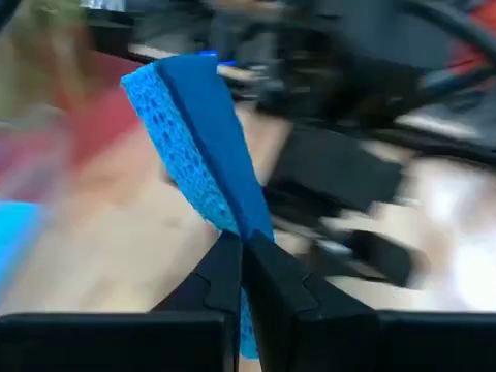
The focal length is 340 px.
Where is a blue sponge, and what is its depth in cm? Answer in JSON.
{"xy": [180, 96], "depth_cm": 9.1}
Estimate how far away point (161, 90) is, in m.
0.090
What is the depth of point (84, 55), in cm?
34.0
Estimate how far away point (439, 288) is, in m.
0.303
